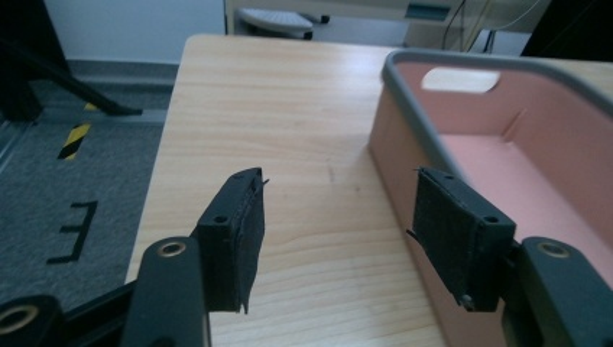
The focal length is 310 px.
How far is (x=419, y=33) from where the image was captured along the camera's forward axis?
183.8cm

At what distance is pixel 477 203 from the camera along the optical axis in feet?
0.256

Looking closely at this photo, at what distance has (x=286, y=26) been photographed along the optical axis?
1.756 metres

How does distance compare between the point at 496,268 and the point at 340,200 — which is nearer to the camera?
the point at 496,268

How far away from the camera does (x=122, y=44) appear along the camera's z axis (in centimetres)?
122.0

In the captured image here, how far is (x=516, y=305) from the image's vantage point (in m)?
0.066

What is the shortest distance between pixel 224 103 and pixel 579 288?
327mm

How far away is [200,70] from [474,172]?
32.5 cm

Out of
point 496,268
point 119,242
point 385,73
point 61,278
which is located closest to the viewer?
point 496,268

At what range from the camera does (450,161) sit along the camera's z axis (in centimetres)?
17.5

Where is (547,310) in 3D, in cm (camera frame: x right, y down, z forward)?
(4.1, 2.3, 5.3)

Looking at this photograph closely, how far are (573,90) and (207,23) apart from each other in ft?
4.184

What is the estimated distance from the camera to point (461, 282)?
0.076 meters

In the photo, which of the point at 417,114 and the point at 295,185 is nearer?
the point at 417,114

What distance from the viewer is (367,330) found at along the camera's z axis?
0.190 m

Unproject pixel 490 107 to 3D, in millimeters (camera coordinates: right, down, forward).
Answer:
(192, -69, 327)

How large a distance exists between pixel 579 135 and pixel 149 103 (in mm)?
1338

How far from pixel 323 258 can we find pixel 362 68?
30.5 centimetres

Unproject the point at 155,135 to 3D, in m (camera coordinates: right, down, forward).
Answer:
(-0.556, -0.142, 1.148)

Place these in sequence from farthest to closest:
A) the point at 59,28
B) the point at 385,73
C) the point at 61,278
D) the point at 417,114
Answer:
the point at 59,28
the point at 61,278
the point at 385,73
the point at 417,114

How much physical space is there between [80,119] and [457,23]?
1652mm

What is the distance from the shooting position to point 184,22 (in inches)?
48.25

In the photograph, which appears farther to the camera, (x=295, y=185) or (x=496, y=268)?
(x=295, y=185)
